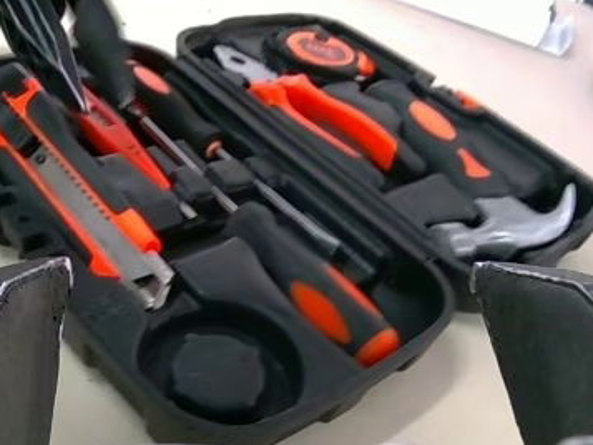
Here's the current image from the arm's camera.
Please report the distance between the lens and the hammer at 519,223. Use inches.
About 13.2 inches.
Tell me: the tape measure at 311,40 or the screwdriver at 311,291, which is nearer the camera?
Closer: the screwdriver
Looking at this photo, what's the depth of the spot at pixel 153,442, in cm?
It's about 20.9 centimeters away.
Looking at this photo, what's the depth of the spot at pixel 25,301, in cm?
Estimated at 7.9 centimeters.
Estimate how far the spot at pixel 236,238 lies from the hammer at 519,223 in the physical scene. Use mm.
149 millimeters or so.
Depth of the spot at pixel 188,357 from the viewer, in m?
Estimated at 0.223 meters.
